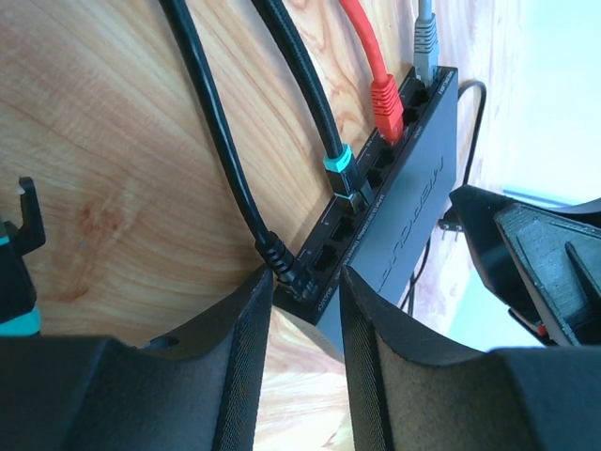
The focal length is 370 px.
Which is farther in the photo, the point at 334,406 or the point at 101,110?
the point at 334,406

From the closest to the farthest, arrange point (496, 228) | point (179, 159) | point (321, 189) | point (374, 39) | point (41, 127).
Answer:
1. point (41, 127)
2. point (179, 159)
3. point (374, 39)
4. point (321, 189)
5. point (496, 228)

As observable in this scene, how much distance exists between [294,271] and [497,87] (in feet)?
1.322

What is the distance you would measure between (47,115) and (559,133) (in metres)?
0.710

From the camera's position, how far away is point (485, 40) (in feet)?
1.057

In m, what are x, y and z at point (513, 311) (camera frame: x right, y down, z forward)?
(0.131, 0.053, 0.230)

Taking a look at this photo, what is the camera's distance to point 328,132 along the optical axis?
133 millimetres

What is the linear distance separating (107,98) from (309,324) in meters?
0.105

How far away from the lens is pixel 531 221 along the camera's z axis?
0.548 ft

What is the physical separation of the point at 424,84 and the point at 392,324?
15.4 cm

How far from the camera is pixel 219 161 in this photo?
0.368 feet

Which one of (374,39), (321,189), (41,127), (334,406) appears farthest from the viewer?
(334,406)

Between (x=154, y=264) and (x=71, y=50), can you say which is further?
(x=154, y=264)

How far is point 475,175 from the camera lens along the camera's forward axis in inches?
18.83

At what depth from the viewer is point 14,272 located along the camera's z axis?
6.6cm

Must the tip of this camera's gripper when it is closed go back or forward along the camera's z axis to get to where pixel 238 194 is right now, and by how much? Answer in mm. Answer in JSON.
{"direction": "back", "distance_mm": 32}

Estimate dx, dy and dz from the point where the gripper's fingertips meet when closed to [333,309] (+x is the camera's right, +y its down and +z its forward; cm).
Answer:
(1.2, 1.4, 0.5)

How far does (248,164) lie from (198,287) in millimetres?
44

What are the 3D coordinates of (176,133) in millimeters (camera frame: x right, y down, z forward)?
(-35, -25, 97)

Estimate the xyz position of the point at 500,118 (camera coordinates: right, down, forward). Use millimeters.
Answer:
(268, -151, 502)

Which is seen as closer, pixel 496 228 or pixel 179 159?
pixel 179 159

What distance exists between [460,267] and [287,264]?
55.2 centimetres

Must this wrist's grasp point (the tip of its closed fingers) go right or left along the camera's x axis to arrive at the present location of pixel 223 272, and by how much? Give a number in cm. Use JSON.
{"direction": "left", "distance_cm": 2.8}

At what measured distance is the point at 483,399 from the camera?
0.119ft

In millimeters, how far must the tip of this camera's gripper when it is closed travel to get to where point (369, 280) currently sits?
46

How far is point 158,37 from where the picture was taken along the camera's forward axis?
8.5 cm

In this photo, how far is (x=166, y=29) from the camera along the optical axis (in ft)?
0.284
